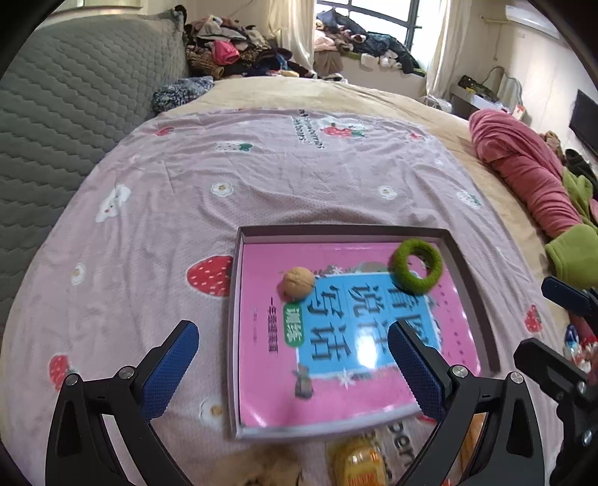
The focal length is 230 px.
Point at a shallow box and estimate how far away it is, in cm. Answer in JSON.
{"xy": [234, 329], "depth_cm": 21.2}
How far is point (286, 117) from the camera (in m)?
0.55
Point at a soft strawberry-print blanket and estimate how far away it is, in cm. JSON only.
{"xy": [261, 180], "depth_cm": 35.9}
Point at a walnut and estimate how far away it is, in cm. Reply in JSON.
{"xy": [298, 282], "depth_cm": 23.5}
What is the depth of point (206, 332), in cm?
22.1
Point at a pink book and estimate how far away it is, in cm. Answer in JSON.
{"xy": [336, 337], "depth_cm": 22.8}
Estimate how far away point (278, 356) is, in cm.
21.3
